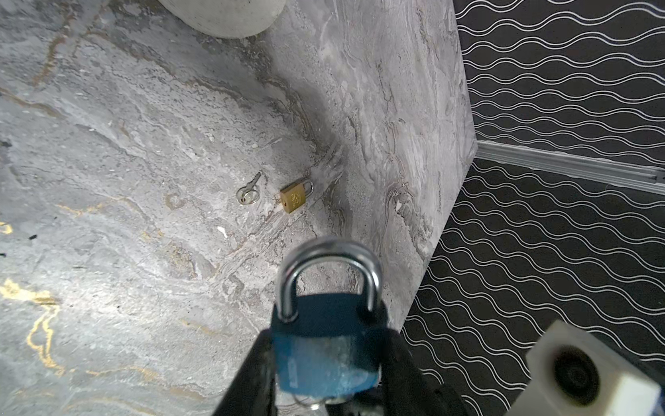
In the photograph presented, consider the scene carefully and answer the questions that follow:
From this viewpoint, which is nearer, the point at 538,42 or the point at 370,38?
the point at 370,38

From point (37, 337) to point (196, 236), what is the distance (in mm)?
104

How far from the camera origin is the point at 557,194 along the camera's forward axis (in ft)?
2.180

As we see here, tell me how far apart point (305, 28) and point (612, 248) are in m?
0.742

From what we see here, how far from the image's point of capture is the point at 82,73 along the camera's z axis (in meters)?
0.147

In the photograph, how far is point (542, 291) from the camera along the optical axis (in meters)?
0.611

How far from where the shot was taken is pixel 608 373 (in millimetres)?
118

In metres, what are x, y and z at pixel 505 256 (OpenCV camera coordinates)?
(0.426, 0.108, 0.673)

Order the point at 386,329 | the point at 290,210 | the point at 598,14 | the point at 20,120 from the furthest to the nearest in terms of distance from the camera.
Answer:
the point at 598,14 → the point at 290,210 → the point at 20,120 → the point at 386,329

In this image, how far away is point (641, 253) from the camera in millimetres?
551

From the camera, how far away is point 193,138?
202 millimetres

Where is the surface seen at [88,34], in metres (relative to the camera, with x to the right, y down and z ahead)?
(-0.138, -0.091, 0.143)

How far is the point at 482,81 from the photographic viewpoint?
0.587 m

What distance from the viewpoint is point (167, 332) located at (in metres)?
0.238

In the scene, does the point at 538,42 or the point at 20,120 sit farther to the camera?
the point at 538,42

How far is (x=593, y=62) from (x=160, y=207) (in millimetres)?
674

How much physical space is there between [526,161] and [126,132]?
0.863 m

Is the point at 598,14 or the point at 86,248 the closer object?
the point at 86,248

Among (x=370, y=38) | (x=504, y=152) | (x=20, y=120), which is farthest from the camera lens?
(x=504, y=152)

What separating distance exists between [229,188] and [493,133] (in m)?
0.739

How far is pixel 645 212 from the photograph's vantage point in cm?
56.9

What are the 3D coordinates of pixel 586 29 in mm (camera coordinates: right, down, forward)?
(408, -267, 409)

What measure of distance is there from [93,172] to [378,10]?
318 mm
